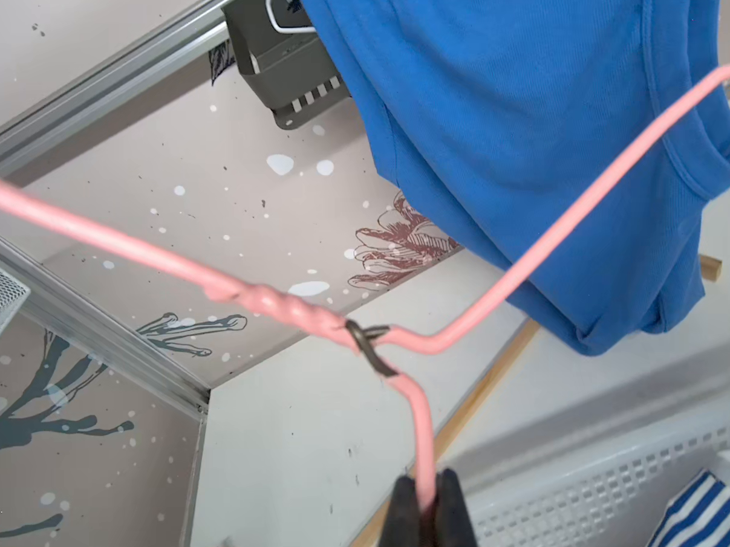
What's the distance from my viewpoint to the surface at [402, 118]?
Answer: 33.1 cm.
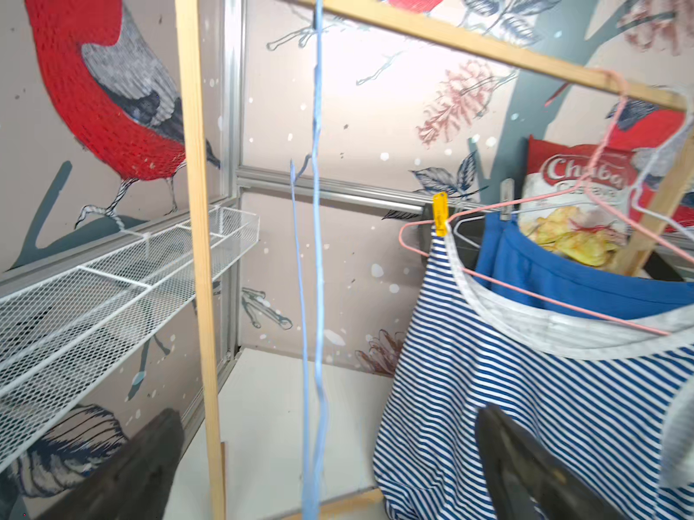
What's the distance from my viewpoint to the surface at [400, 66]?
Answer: 56.4 cm.
